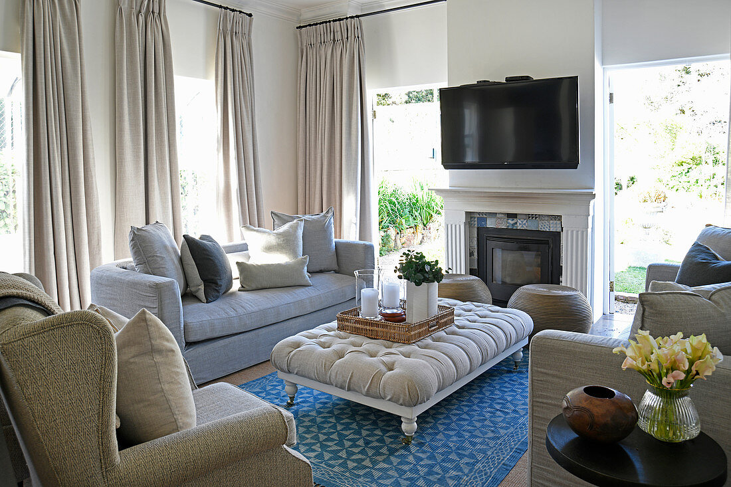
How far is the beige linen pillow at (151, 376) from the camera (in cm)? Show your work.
Edges: (138, 311), (165, 435)
True size ≈ 35.9 cm
Size in the image = √((165 - 138)² + (435 - 311)²) = 127 px
Focal length ≈ 580 px
Depth = focal length · true size / size in the image = 580 · 35.9 / 127 = 164.0 cm
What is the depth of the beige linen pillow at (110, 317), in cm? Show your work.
Edges: (91, 303), (121, 329)
True size ≈ 14.1 cm
Size in the image = √((121 - 91)² + (329 - 303)²) = 40 px
Depth = focal length · true size / size in the image = 580 · 14.1 / 40 = 204.4 cm
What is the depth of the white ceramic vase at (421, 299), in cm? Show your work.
Edges: (409, 281), (409, 322)
True size ≈ 23.0 cm
Size in the image = 322 - 281 = 41 px
Depth = focal length · true size / size in the image = 580 · 23.0 / 41 = 325.4 cm
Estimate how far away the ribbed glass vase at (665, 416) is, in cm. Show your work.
Edges: (637, 423), (700, 423)
True size ≈ 16.3 cm
Size in the image = 700 - 637 = 63 px
Depth = focal length · true size / size in the image = 580 · 16.3 / 63 = 150.1 cm
